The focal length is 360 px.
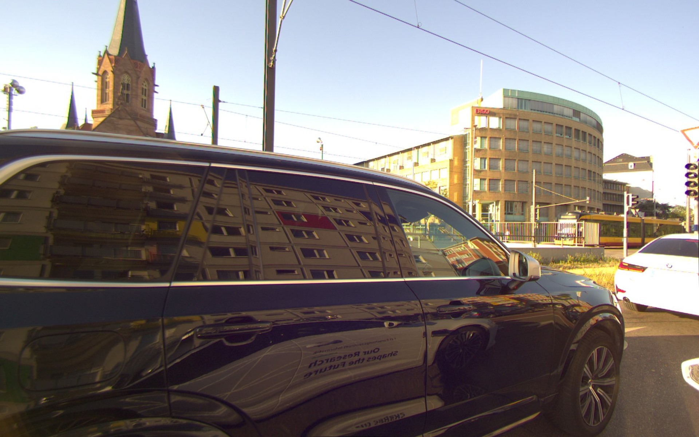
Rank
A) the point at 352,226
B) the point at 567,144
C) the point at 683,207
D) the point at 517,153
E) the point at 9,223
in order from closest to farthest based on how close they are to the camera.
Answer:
1. the point at 9,223
2. the point at 352,226
3. the point at 683,207
4. the point at 517,153
5. the point at 567,144

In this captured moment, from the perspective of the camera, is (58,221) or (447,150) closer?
(58,221)

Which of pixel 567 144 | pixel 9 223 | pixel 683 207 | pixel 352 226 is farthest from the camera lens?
pixel 567 144

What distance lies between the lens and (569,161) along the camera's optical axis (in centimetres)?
6821

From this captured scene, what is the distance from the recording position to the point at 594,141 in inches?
3022

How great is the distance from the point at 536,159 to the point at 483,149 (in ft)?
35.0

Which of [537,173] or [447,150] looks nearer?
[537,173]

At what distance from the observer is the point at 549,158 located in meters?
65.6

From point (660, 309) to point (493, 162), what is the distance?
60453 millimetres

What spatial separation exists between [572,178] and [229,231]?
262 ft

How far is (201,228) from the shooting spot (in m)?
1.34

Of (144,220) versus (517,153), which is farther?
(517,153)

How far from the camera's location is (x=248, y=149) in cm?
160

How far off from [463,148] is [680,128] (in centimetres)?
6354

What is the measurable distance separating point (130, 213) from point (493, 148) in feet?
221

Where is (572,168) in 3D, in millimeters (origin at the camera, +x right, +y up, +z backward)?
(42571, 9799, -69099)

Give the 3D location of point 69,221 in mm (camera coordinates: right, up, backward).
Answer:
(-895, -2, -1136)

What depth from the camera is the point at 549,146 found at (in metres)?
65.7

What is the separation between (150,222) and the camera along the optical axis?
1.28 meters

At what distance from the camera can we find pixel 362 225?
177cm

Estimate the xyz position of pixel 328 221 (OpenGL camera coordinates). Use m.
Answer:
(-0.10, 0.00, -1.61)

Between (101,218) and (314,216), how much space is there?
781 millimetres

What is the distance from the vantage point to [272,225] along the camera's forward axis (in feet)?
4.76
